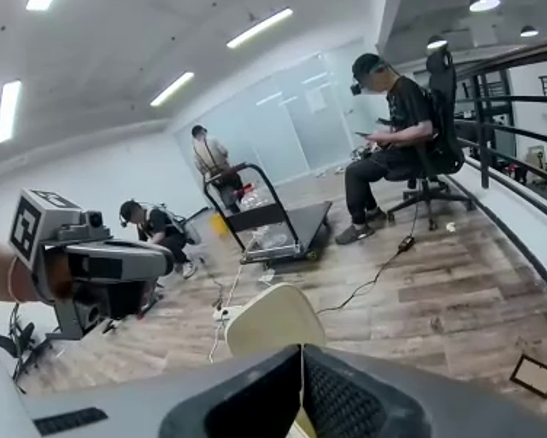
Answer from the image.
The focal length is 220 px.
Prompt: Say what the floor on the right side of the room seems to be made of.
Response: wood or wood-look planks

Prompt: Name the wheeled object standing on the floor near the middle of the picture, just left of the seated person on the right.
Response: a platform cart

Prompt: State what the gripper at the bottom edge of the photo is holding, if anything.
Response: nothing clearly held

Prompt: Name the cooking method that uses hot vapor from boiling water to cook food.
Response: steaming

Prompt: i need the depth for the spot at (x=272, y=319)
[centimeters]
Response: About 40 cm

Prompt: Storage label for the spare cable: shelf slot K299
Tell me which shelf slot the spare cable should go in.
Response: The spare cable should go in shelf slot K299.

